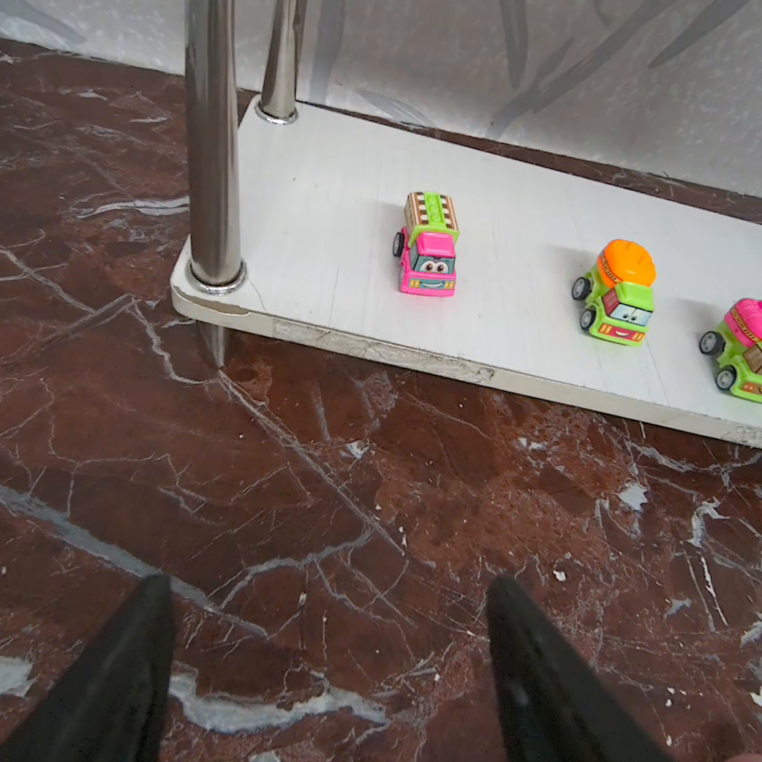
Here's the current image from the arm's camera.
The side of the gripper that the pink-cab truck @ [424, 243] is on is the right.
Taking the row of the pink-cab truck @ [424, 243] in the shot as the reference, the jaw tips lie below it.
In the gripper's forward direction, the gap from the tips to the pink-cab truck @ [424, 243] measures 0.185 m.
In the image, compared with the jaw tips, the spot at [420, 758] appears lower.
